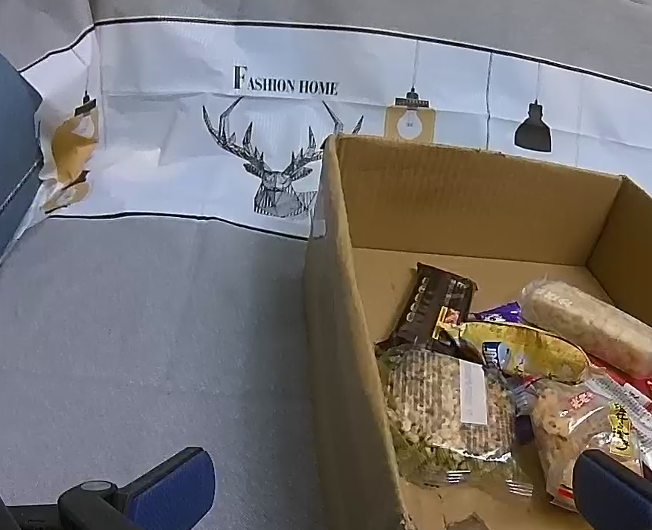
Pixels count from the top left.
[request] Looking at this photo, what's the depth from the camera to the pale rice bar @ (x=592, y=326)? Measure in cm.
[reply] 37.3 cm
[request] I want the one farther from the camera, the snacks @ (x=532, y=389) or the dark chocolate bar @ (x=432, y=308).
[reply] the dark chocolate bar
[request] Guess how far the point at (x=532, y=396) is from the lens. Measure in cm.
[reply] 29.2 cm
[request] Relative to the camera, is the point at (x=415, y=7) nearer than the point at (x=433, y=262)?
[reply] no
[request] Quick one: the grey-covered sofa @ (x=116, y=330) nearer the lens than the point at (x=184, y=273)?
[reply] yes
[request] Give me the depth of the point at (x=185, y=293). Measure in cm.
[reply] 42.9 cm
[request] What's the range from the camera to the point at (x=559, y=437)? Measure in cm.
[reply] 27.0 cm
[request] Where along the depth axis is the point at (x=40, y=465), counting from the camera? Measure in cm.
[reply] 28.0 cm
